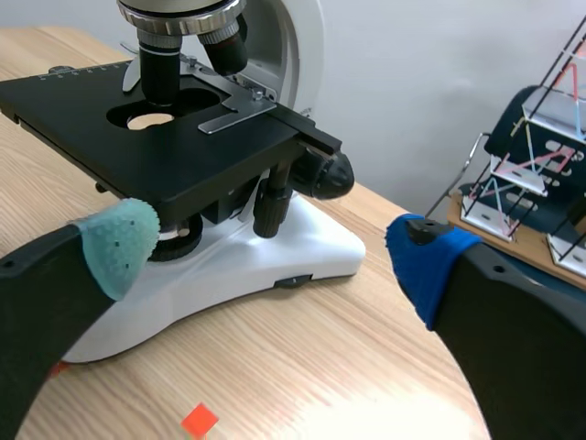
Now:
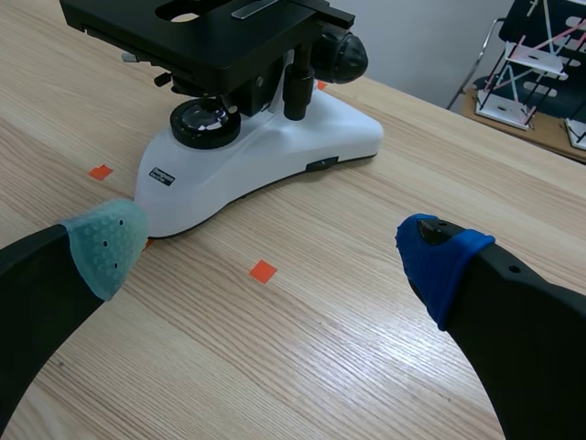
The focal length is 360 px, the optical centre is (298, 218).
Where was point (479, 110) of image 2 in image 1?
[464, 216]
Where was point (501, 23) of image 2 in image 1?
[486, 137]
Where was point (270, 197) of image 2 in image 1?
[228, 316]
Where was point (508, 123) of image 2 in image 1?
[492, 233]
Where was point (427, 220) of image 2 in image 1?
on the gripper
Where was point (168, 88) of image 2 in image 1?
hidden
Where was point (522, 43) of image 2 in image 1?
[507, 160]
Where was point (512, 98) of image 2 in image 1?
[496, 208]
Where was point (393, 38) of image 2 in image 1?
[385, 137]
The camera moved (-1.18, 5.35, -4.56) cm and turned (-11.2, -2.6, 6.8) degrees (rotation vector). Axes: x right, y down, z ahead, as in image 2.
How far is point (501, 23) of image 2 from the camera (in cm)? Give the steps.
Match in image 1: (486, 137)
Lens distortion: small
Corrected for the turn = (486, 137) rotated by (11.2, 2.6, -6.8) degrees = (506, 30)
Shift in y = 30 − 23 = 7 px, too small to triangulate
Depth by eye ≈ 115.0 cm
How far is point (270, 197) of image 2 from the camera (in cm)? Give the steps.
Match in image 1: (228, 316)
Lens distortion: small
Corrected for the turn = (228, 316) rotated by (11.2, 2.6, -6.8) degrees = (254, 249)
Shift in y = 249 − 197 = 52 px
Pixels from centre = 249 − 218 = 31 px
Depth = (focal length × move down − pixels from centre × move ahead) ÷ shift = (360 × 5.35 − 31 × (-4.56)) ÷ 52 = (1926 − (-141.36)) ÷ 52 = 2067.36 ÷ 52 = 39.8 cm
